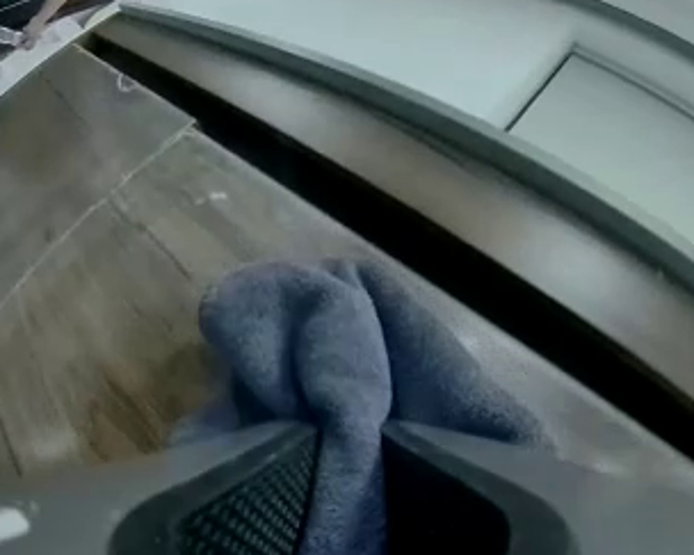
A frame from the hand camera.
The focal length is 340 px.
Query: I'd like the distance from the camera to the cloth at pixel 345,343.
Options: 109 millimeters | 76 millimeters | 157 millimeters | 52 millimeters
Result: 109 millimeters
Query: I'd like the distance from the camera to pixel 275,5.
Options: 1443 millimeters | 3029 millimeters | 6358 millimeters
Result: 1443 millimeters
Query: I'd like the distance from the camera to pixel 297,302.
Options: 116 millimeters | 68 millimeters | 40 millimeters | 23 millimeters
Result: 116 millimeters
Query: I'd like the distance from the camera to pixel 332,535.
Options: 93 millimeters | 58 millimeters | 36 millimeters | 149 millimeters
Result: 93 millimeters
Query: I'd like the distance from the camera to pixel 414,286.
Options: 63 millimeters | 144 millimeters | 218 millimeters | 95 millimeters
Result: 144 millimeters
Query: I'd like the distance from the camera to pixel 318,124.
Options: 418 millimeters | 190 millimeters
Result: 190 millimeters
